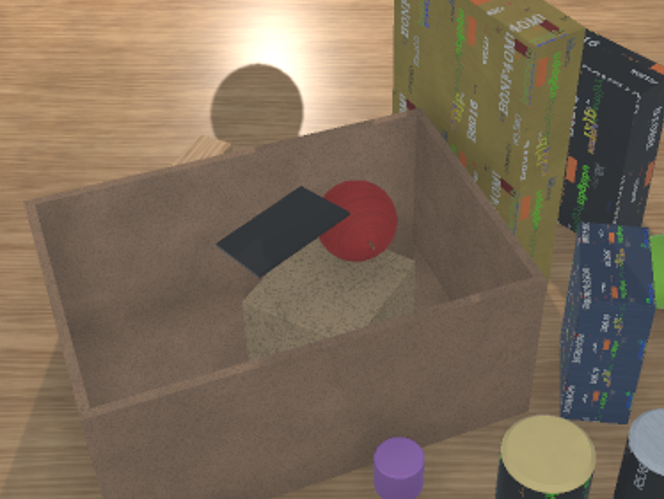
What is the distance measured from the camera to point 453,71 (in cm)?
101.8

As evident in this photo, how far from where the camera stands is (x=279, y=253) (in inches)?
37.61

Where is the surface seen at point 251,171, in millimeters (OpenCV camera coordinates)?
(-76, -74, 1049)

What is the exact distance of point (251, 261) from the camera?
3.163ft

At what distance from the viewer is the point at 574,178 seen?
115.2cm

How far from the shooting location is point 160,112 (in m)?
1.373

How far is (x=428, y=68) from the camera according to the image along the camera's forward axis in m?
1.054

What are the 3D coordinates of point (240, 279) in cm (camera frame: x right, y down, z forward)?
(-9.2, 3.0, 113.6)

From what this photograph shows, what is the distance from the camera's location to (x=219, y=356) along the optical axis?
107.7 centimetres

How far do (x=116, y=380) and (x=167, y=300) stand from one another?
0.335 ft

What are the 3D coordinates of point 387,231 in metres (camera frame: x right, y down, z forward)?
(0.050, -0.016, 1.001)

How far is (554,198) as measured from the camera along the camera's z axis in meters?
1.039

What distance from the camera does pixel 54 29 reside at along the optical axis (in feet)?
4.976

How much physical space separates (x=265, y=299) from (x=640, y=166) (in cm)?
41.1
